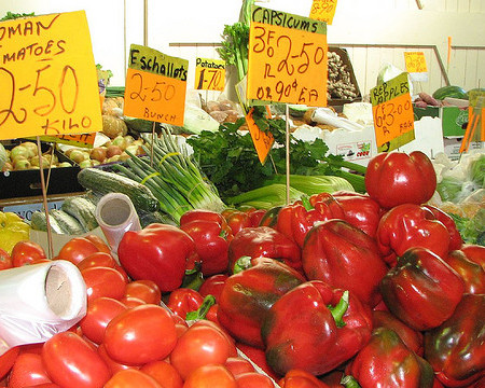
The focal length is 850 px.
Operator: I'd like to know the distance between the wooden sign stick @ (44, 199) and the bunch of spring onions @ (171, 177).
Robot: 0.53 m
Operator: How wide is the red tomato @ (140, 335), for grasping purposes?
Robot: 0.07 m
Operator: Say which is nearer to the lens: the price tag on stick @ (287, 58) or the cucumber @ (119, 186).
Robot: the price tag on stick
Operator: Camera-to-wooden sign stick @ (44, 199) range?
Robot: 1.32 m
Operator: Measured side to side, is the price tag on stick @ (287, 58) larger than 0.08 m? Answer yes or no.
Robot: yes
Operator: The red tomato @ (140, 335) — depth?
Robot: 0.98 m
